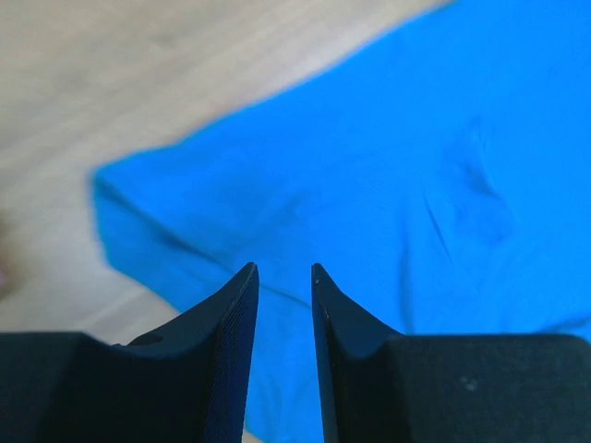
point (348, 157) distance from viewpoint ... 24.8 centimetres
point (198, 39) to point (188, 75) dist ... 2.3 centimetres
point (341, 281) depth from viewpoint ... 25.3 centimetres
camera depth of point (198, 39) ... 21.8 centimetres
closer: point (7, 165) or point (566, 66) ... point (7, 165)
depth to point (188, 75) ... 21.8 centimetres
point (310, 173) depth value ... 24.1 centimetres
